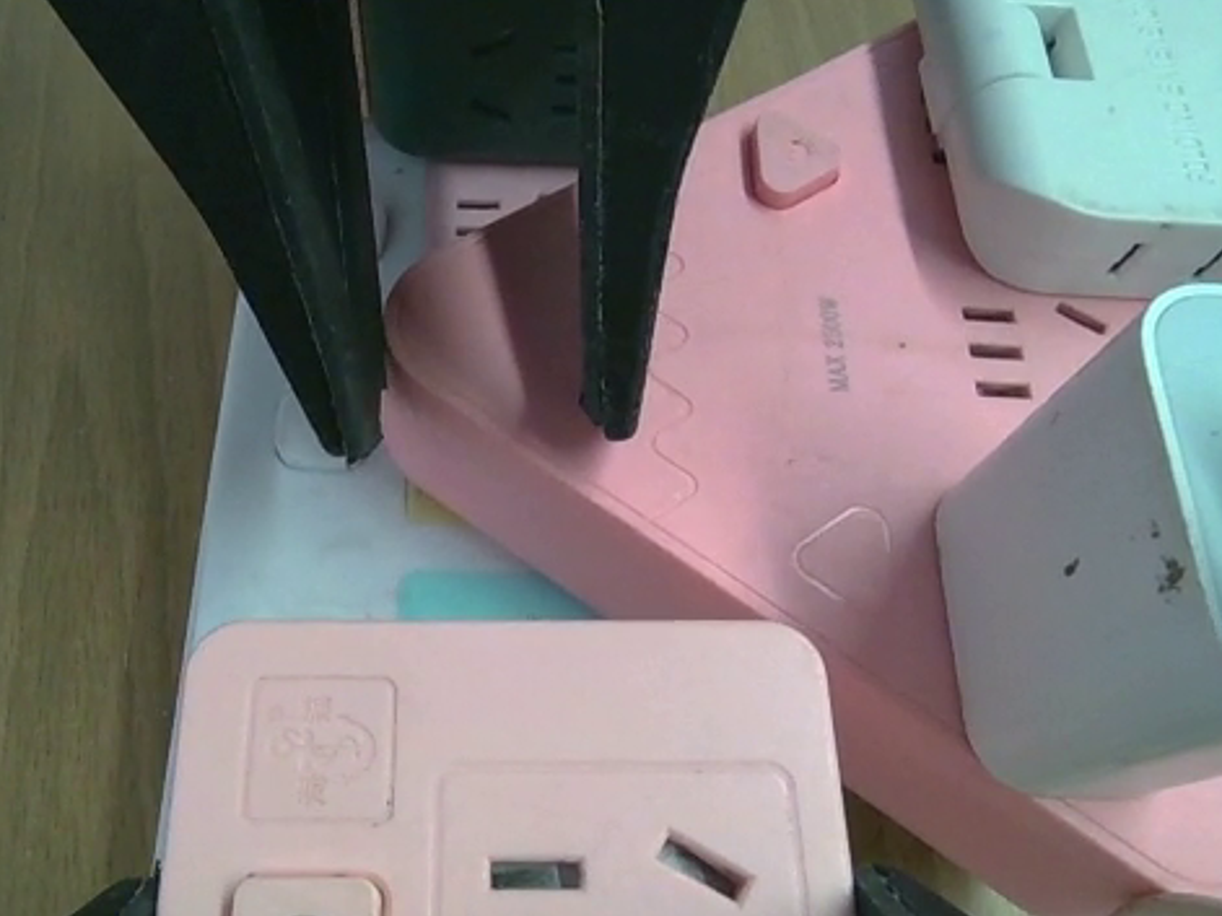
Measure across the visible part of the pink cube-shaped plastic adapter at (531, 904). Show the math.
Real size ≈ 5.8 cm
Edge pixels: (156, 904), (852, 904)
Apparent size = 852 - 156 = 696 px
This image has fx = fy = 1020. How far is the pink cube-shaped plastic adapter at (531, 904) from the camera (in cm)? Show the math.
Depth = focal length * real size / apparent size = 1020 * 5.8 / 696 = 8.5 cm
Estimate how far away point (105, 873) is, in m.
0.171
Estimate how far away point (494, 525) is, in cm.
14.9
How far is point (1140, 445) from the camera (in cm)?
9.5
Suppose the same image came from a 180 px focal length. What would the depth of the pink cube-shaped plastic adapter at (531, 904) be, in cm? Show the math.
Depth = focal length * real size / apparent size = 180 * 5.8 / 696 = 1.5 cm
